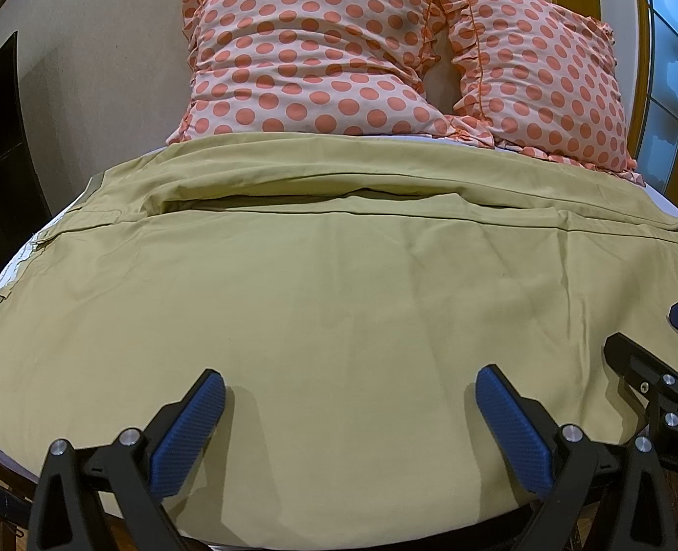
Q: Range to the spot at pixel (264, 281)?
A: roughly 160 millimetres
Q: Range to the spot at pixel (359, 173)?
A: roughly 223 millimetres
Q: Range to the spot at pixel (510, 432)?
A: roughly 73 millimetres
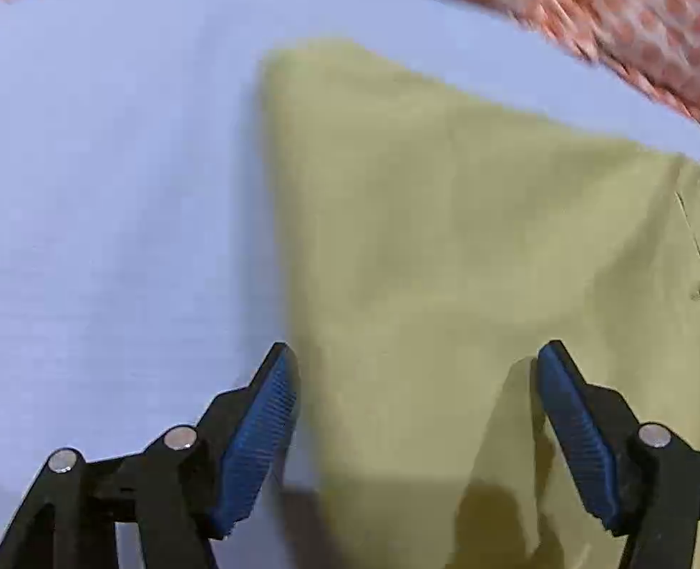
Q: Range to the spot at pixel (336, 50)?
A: roughly 180 millimetres
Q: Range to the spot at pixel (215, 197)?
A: roughly 153 millimetres
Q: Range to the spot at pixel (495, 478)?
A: roughly 108 millimetres
